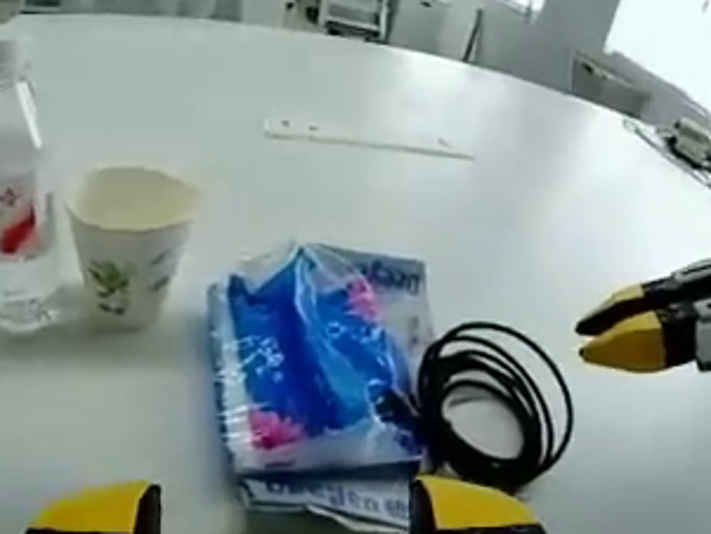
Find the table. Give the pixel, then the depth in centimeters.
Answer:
(296, 202), 44.8 centimeters

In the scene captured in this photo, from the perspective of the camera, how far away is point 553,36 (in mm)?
2870

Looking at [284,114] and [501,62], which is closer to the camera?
[284,114]

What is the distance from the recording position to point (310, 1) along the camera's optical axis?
3.248 metres

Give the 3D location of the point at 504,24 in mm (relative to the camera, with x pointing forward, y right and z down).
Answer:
(3245, 1139, -1750)

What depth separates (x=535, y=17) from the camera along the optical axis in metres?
2.987

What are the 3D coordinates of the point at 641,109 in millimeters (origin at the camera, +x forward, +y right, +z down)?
(2351, 1616, -852)

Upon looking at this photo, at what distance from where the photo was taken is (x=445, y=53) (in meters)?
3.615

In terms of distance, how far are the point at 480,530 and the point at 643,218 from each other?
0.791 meters

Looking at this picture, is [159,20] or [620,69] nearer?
[159,20]

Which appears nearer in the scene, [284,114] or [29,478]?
[29,478]

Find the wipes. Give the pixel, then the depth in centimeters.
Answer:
(315,367), 25.1 centimeters

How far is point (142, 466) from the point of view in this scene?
21.6cm

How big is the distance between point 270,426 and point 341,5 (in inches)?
137.92

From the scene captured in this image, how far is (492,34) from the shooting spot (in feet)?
10.972

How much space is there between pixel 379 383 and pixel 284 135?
0.365 meters

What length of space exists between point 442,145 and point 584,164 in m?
0.348

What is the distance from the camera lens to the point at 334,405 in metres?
0.233

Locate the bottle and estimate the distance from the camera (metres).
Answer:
(3, 185), 0.189 metres

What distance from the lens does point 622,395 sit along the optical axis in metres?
0.364
